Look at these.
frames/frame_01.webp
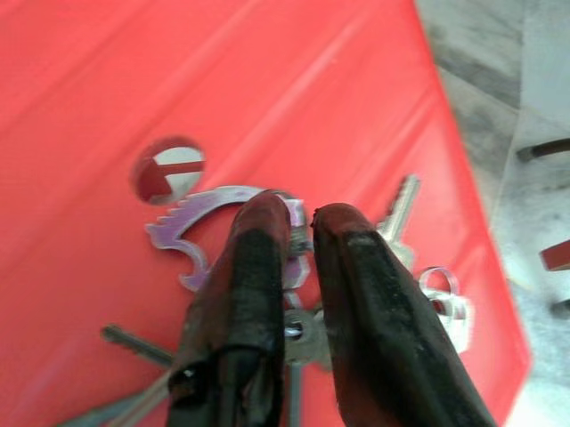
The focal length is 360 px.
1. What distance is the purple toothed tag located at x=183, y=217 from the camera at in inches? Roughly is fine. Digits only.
5
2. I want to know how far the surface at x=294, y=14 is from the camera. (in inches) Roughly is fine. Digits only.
6
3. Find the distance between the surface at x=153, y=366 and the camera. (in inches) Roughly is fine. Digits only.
4
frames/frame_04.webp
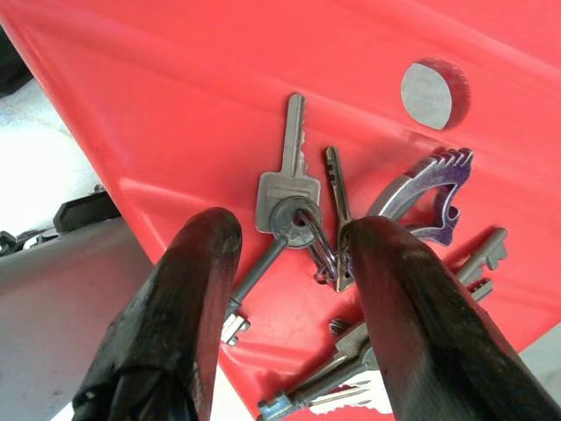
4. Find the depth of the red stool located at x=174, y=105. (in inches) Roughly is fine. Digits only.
4
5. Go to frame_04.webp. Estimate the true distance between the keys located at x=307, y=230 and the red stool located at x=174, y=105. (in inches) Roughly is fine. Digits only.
2
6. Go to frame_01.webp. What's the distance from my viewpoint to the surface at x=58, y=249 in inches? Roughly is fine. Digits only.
5
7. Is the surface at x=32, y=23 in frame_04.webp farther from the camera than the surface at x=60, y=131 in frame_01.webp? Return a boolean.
false
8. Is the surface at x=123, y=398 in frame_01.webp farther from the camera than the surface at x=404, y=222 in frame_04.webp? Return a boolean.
false
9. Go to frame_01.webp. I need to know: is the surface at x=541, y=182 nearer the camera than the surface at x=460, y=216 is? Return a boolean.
false
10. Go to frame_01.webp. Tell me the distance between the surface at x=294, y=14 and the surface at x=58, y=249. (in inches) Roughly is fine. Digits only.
5
